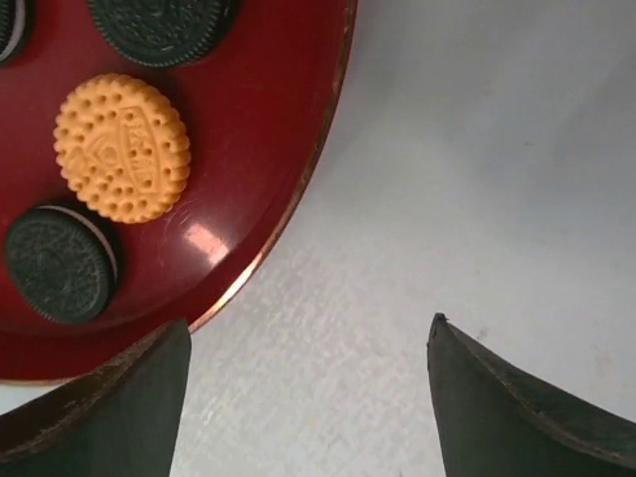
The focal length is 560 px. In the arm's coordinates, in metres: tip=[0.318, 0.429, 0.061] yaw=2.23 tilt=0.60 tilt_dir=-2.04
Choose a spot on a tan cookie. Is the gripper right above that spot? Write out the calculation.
Tan cookie: pixel (122, 149)
Spot straight below the gripper: (345, 271)
Offset right in the picture ≈ -0.070 m
Offset up in the picture ≈ 0.040 m
Picture right, in the arm's axes = (cos(yaw), sin(yaw)) = (cos(2.23), sin(2.23)) = (-0.612, 0.790)
Picture up, in the arm's axes = (-sin(yaw), cos(yaw)) = (-0.790, -0.612)
Move = offset right × picture right + offset up × picture up = -0.070 × (-0.612, 0.790) + 0.040 × (-0.790, -0.612) = (0.011, -0.080) m
New position = tip + move = (0.318, 0.429) + (0.011, -0.080) = (0.329, 0.349) m
Length of the move = √(0.011² + (-0.080)²) = 0.081 m
Lined up (within 0.02 m)? 0.081 ≥ 0.02, so no
